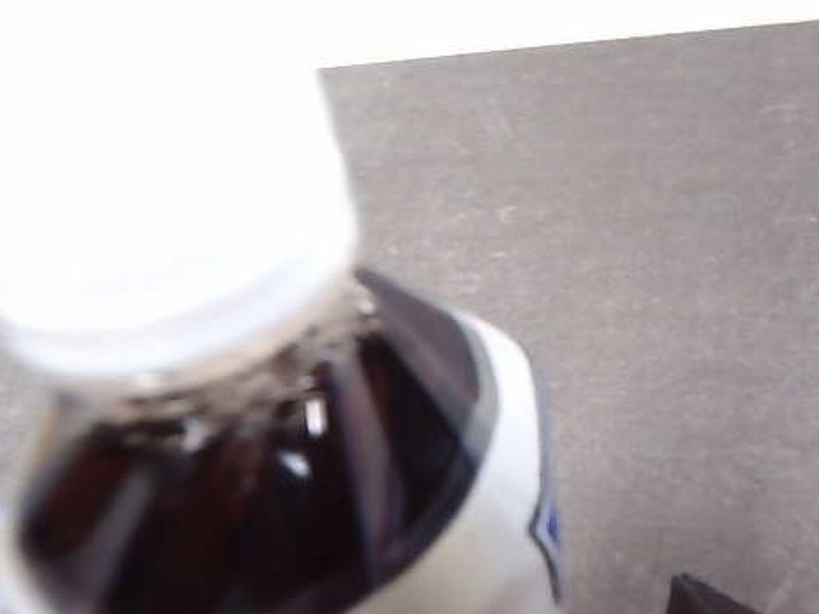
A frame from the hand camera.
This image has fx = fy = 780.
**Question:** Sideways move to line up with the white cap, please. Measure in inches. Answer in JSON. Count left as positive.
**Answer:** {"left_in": 0.9}

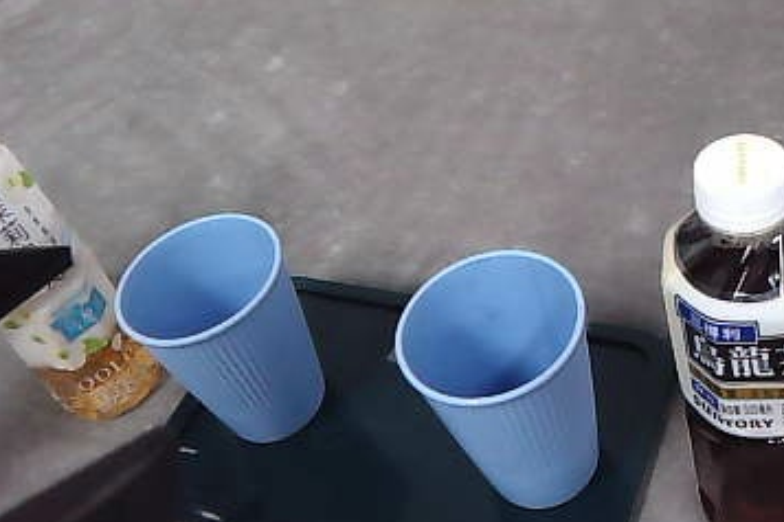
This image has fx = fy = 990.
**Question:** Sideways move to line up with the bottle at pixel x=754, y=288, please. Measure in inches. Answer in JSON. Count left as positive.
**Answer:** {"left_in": -3.2}

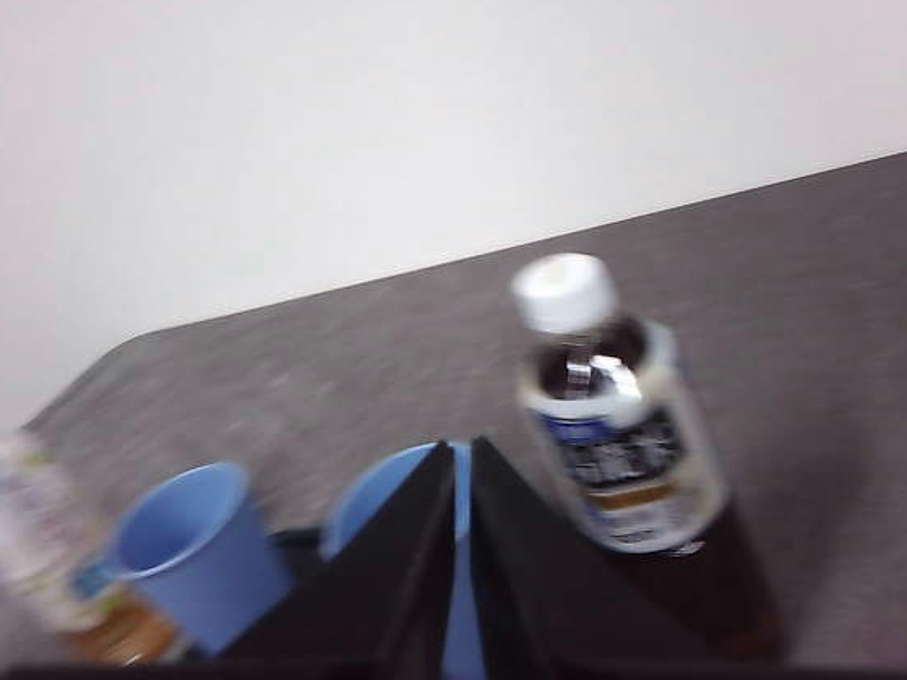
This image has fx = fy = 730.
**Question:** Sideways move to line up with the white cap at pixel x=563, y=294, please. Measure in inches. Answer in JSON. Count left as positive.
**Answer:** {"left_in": -1.4}

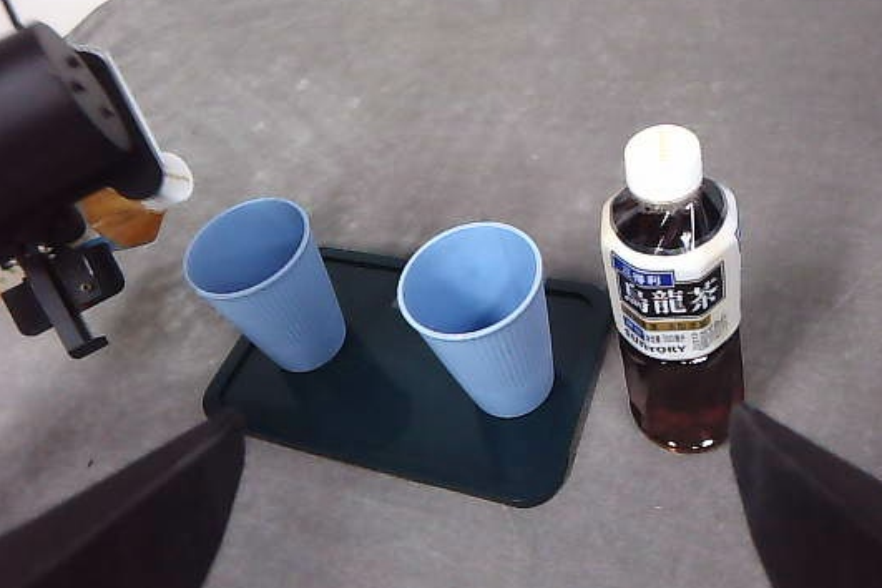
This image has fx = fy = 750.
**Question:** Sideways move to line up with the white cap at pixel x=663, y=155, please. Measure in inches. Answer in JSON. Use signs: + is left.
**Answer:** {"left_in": -2.8}

